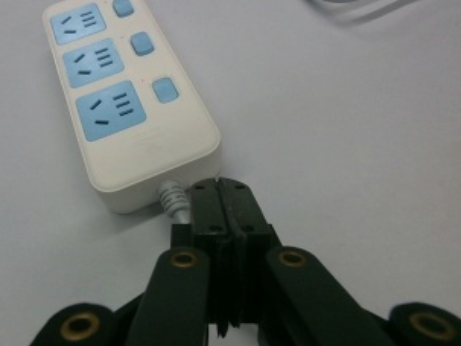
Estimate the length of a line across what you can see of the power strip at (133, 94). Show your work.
Actual size: about 7.0 cm
Opposite edges: (70, 114), (187, 78)
Size in the image = sqrt((187 - 70)^2 + (114 - 78)^2) = 122 px
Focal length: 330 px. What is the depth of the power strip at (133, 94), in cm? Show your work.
Distance = focal length * actual size / size in the image = 330 * 7.0 / 122 = 18.9 cm
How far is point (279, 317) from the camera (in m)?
0.067
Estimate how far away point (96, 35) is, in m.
0.215
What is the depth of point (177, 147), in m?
0.168
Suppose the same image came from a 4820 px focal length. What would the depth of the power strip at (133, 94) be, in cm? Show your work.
Distance = focal length * actual size / size in the image = 4820 * 7.0 / 122 = 276.6 cm
